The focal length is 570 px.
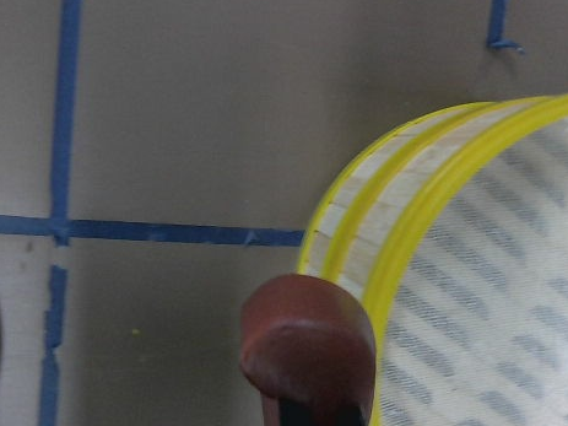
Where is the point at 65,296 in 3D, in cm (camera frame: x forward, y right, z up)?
(31.5, -12.2, -4.7)

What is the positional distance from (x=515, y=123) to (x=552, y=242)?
7.8 centimetres

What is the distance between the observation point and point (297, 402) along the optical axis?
0.15 meters

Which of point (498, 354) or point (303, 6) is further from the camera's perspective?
point (303, 6)

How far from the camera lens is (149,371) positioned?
12.88 inches

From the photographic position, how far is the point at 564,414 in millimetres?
280

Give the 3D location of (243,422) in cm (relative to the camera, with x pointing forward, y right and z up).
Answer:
(34.1, -2.4, -12.7)

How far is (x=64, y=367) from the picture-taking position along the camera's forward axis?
1.043 feet

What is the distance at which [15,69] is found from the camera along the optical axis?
30.0 cm

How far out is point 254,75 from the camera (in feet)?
1.06

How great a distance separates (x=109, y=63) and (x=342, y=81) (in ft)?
0.43

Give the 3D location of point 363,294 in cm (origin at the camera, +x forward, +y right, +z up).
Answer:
(22.8, 3.2, -3.2)

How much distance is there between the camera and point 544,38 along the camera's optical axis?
0.35m

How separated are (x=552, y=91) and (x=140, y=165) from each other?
0.26 metres

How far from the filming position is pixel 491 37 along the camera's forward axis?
34.6 centimetres

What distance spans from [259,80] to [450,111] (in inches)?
4.29

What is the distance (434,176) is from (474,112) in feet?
0.20

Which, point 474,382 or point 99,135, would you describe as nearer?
point 474,382

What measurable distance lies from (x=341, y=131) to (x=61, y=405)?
0.737 ft

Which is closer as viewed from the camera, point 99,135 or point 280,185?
point 99,135

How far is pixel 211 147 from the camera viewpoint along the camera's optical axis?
322mm

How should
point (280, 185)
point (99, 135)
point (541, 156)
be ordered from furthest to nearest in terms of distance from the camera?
1. point (280, 185)
2. point (99, 135)
3. point (541, 156)

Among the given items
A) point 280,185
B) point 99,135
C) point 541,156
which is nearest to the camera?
point 541,156
